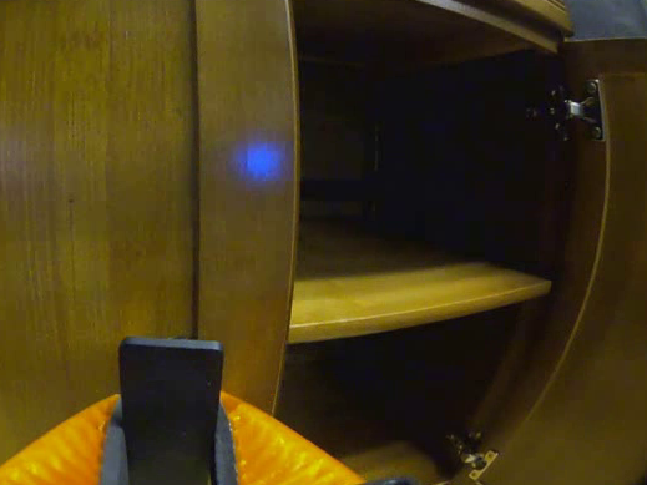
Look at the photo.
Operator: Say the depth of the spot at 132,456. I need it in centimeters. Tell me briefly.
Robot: Measured from the camera, the spot at 132,456 is 11.2 centimeters away.
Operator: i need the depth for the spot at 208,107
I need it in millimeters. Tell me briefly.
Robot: Seen from the camera, the spot at 208,107 lies at a depth of 140 millimeters.
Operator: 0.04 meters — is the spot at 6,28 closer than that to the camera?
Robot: No
